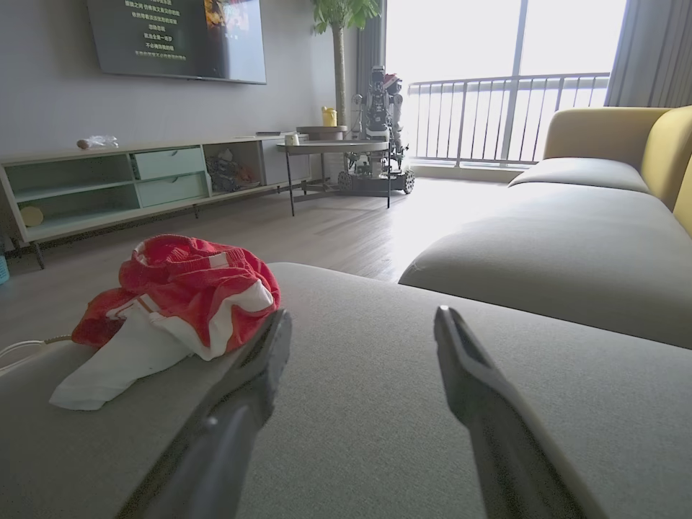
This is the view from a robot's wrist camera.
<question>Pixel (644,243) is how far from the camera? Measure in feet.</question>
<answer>approximately 2.3 feet</answer>
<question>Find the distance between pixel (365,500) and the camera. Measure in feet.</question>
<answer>approximately 0.7 feet</answer>
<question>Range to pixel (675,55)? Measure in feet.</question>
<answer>approximately 7.8 feet</answer>
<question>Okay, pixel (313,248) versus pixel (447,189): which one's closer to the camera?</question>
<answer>pixel (313,248)</answer>
